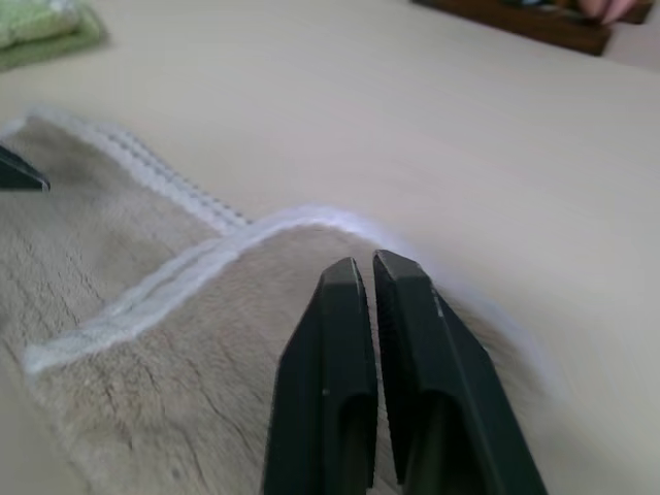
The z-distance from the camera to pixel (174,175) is 22.0 centimetres.
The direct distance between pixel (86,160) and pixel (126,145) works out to 2.3 centimetres.
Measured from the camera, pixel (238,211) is 19.7 centimetres away.
